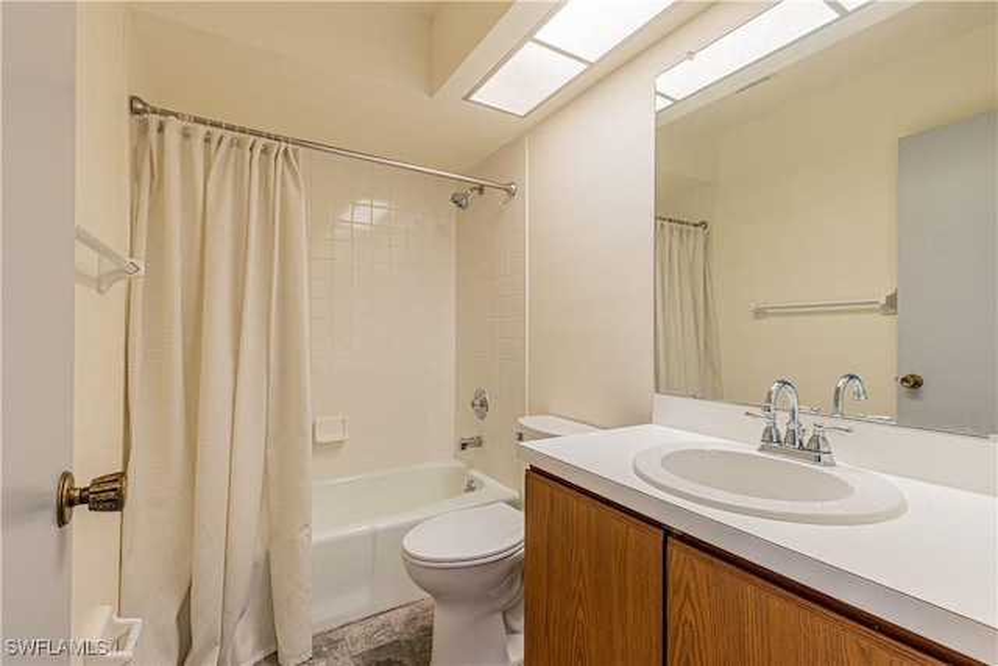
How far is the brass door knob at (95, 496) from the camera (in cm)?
56.1
